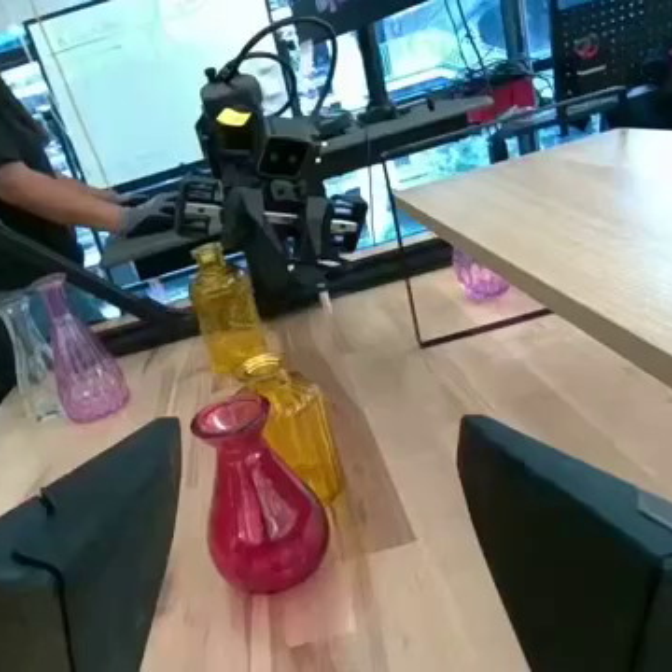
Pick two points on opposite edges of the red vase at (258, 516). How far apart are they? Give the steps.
Actual span ~ 10.3 cm
Endpoints: (205, 410), (293, 585)
Apparent span = sqrt((293 - 205)**2 + (585 - 410)**2) = 196 px
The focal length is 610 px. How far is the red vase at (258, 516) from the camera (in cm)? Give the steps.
Depth = focal length * actual span / apparent span = 610 * 10.3 / 196 = 32.1 cm
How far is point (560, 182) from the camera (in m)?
0.393
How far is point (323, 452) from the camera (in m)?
0.383
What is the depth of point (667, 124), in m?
2.130
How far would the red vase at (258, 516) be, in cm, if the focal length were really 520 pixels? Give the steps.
Depth = focal length * actual span / apparent span = 520 * 10.3 / 196 = 27.3 cm
